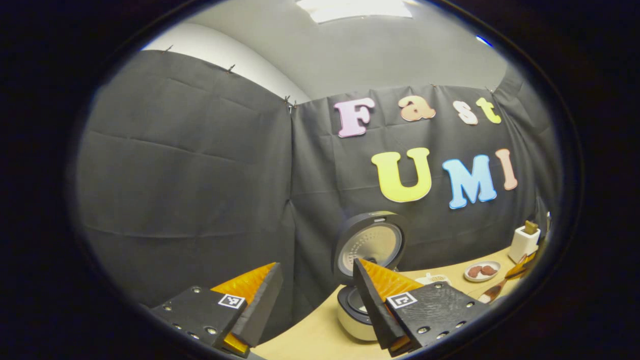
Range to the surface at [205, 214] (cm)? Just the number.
56.1
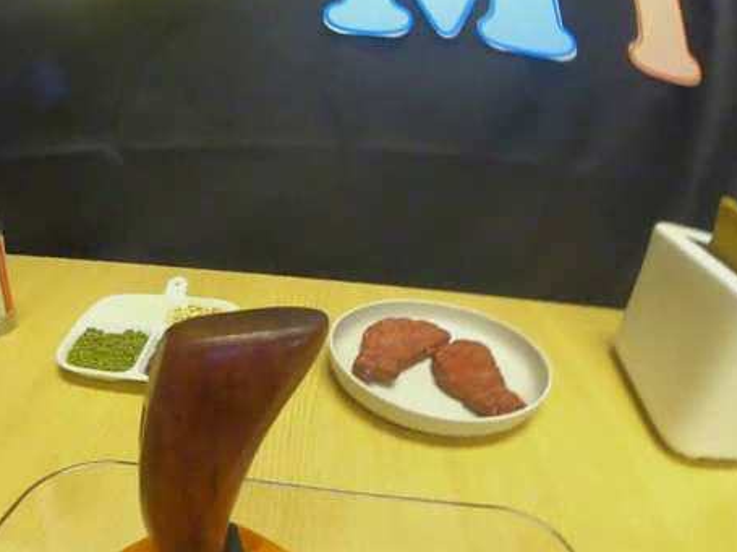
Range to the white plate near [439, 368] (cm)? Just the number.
47.7
